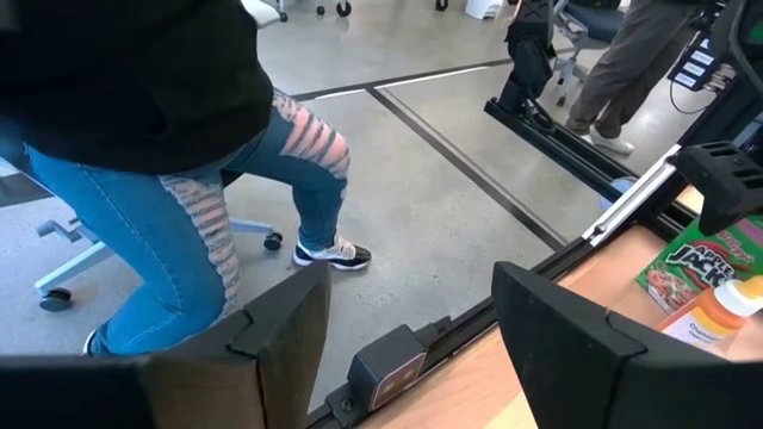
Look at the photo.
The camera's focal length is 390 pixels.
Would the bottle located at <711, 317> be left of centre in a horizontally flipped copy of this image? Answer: Yes.
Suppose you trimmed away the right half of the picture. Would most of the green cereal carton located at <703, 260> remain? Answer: No.
